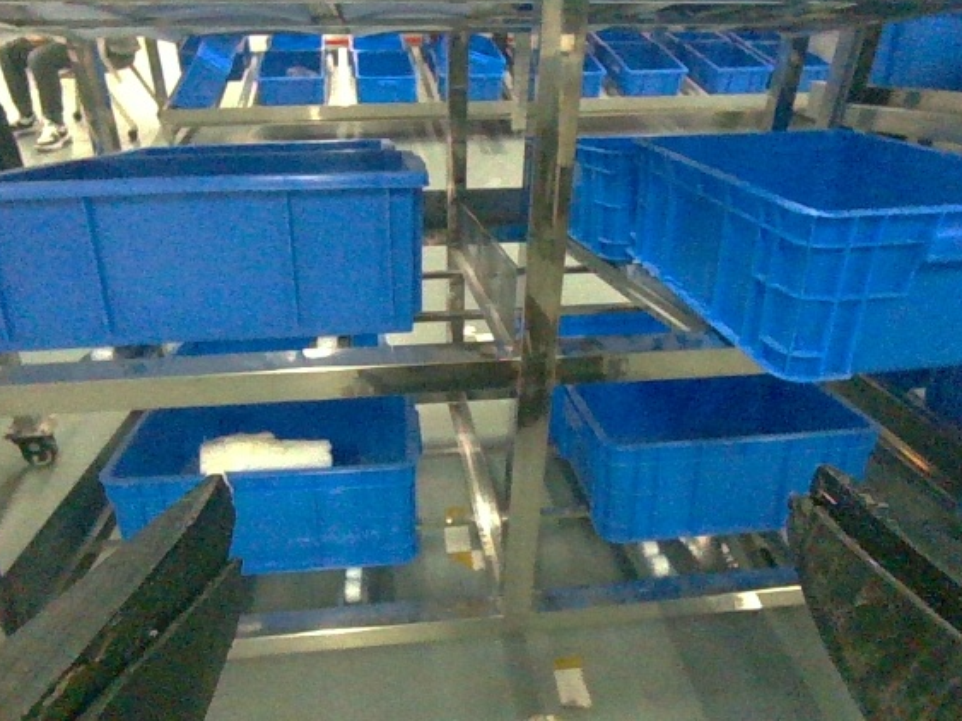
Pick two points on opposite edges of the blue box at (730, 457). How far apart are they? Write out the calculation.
Physical size: about 44.4 cm
Opposite edges: (571, 464), (870, 451)
Apparent size = sqrt((870 - 571)^2 + (464 - 451)^2) = 299 px
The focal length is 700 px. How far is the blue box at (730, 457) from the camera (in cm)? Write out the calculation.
Distance = focal length * physical size / apparent size = 700 * 44.4 / 299 = 103.9 cm
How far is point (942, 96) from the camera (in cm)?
113.4
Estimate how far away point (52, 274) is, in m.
0.678
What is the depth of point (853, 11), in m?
0.987
